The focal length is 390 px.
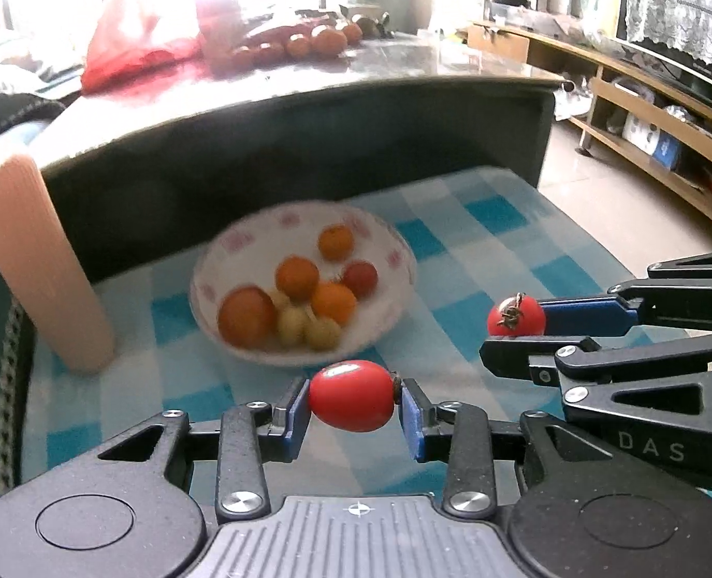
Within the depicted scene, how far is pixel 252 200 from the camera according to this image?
360mm

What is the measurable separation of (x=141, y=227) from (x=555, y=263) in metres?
0.400

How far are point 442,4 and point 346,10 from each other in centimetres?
180.3

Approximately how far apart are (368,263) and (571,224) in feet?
0.826

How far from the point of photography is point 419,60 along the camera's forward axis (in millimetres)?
395

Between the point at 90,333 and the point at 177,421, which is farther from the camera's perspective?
the point at 90,333

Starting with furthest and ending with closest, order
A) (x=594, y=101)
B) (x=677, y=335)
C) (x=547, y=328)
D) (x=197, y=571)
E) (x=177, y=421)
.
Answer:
(x=594, y=101)
(x=677, y=335)
(x=547, y=328)
(x=177, y=421)
(x=197, y=571)

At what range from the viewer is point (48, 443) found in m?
0.212

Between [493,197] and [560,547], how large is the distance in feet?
1.388

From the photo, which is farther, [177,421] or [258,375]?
[258,375]

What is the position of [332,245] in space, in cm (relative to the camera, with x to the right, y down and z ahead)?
(-2.0, -3.7, 33.2)

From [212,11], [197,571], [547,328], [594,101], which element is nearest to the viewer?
[197,571]

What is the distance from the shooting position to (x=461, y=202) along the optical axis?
0.414 meters

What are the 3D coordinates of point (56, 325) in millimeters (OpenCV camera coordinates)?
(-218, 25, 219)

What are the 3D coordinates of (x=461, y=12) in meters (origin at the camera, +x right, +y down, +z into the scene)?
(0.583, -1.547, 1.699)

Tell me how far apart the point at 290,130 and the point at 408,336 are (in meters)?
0.207

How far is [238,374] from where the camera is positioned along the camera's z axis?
27.1 cm

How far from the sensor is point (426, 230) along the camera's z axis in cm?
38.2

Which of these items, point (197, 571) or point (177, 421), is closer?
point (197, 571)

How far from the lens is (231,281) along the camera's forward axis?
1.052ft

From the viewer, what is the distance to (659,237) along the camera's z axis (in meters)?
0.870

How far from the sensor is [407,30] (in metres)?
2.395

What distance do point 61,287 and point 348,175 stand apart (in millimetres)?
286
